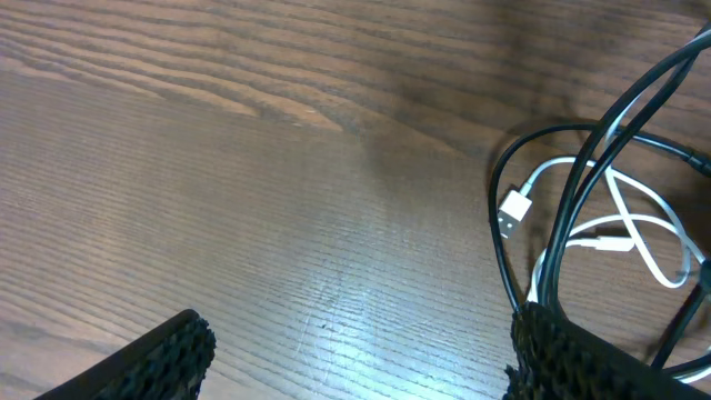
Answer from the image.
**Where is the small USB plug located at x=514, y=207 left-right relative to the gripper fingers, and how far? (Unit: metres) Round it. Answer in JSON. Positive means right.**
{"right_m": 0.09}

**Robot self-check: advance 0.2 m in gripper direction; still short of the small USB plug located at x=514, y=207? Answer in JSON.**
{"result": false}

